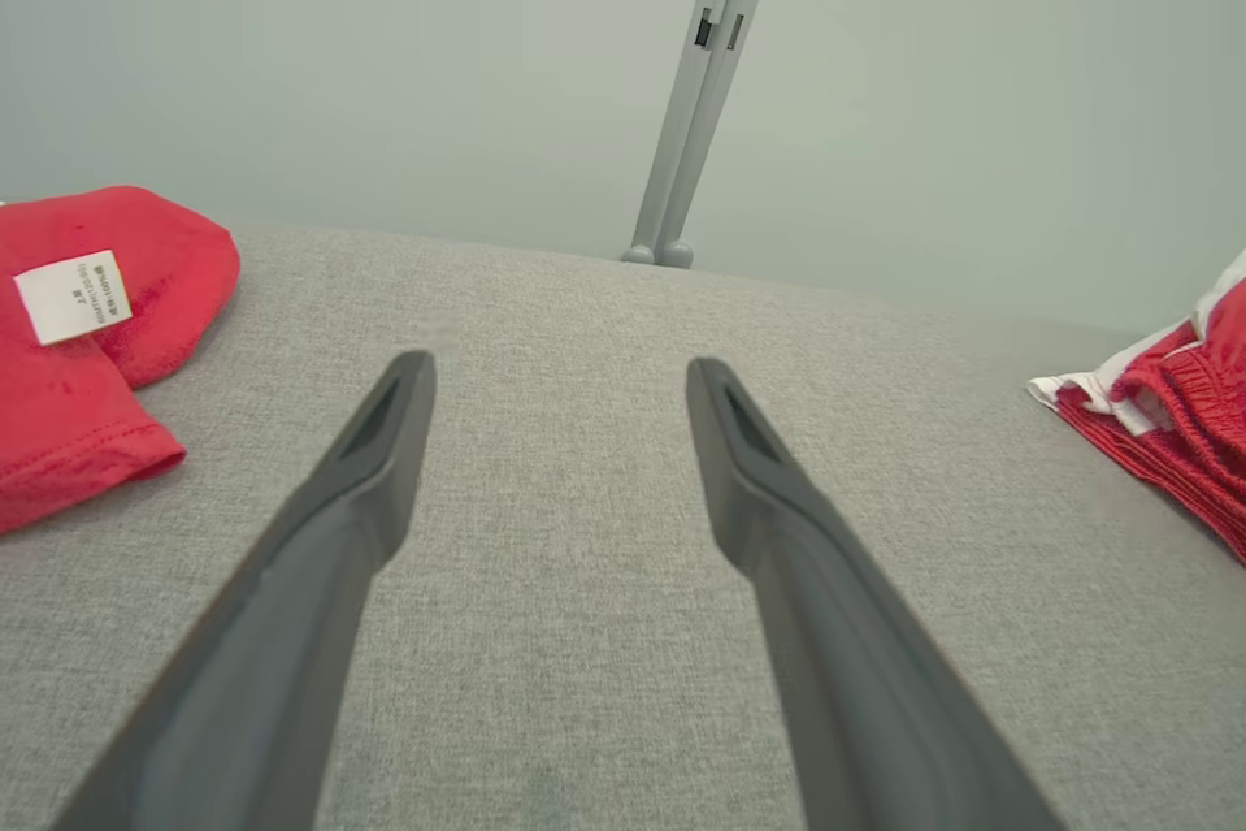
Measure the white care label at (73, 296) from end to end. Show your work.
True span ≈ 2.5 cm
Edge pixels: (62, 262), (85, 333)
Apparent span = √((85 − 62)² + (333 − 262)²) = 75 px
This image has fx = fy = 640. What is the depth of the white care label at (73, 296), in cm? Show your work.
Distance from the camera = focal length × true span / apparent span = 640 × 2.5 / 75 = 21.3 cm
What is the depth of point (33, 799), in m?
0.136
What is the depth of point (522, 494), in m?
0.227
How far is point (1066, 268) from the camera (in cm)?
85.3
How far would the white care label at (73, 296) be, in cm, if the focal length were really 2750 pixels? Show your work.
Distance from the camera = focal length × true span / apparent span = 2750 × 2.5 / 75 = 91.7 cm
